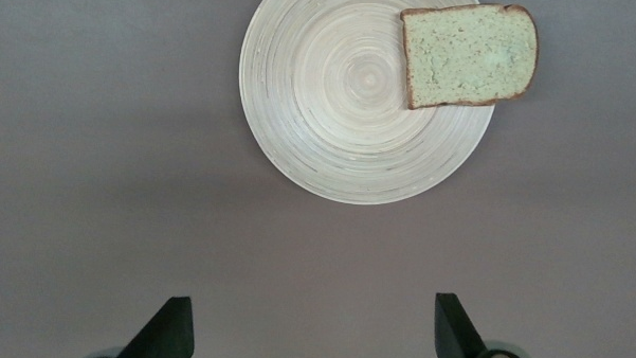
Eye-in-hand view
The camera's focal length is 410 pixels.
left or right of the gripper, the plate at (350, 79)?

right

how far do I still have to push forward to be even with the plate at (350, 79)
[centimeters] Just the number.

35.4

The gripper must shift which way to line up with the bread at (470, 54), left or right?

right

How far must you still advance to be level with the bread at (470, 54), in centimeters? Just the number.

30.3

